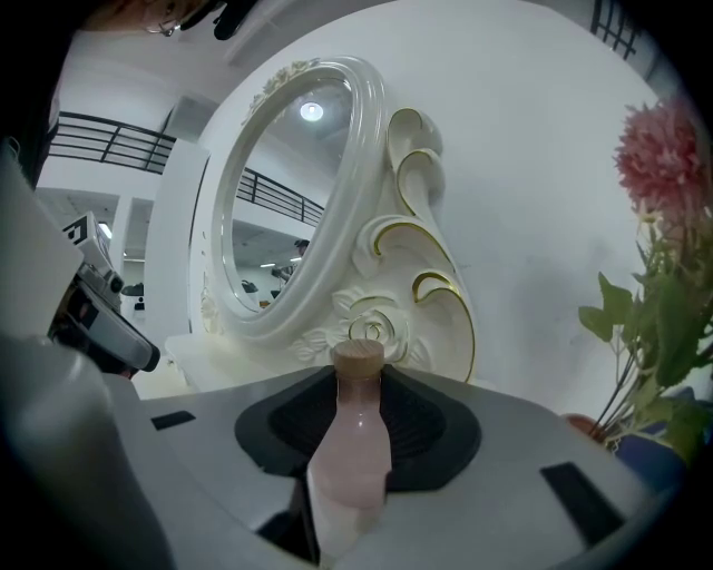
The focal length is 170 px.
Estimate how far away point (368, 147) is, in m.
0.145
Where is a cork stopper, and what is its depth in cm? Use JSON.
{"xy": [359, 357], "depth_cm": 9.4}
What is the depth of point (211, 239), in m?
0.363
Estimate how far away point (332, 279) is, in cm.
17.2
